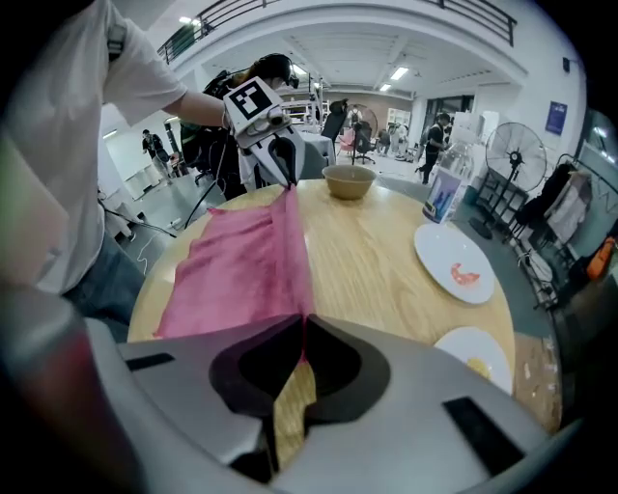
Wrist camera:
Q1. depth of the towel at (x=246, y=260)
[m] Answer in JSON.
A1. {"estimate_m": 0.192}

Q2. Is the spot at (x=315, y=174) less than 2 m from the camera? Answer in JSON.
A2. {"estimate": true}

Q3. Which one is more in the foreground, the spot at (x=400, y=332) or the spot at (x=414, y=173)? Answer in JSON.
A3. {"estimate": "spot at (x=400, y=332)"}

Q4. Given the spot at (x=308, y=168) and the spot at (x=366, y=231), return the one farther from the camera. Answer in JSON.
A4. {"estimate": "spot at (x=308, y=168)"}

Q5. How far is the spot at (x=432, y=191) from where the picture was taken? [m] Answer in JSON.
A5. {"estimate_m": 0.209}

Q6. Measure how far the towel at (x=246, y=260) and the spot at (x=414, y=173) are from each other. [m] Answer in JSON.
A6. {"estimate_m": 4.477}

Q7. Find the distance between the spot at (x=279, y=260) and the camera. [m] Answer in JSON.
A7. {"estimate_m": 0.188}

